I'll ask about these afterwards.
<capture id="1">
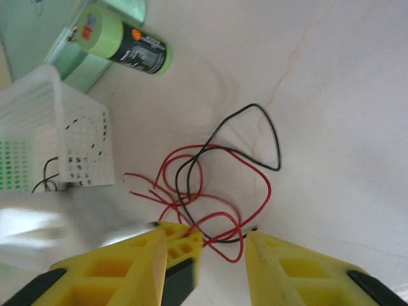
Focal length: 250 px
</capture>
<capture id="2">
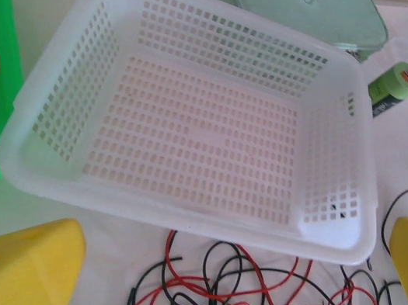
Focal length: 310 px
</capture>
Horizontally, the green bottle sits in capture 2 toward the right.
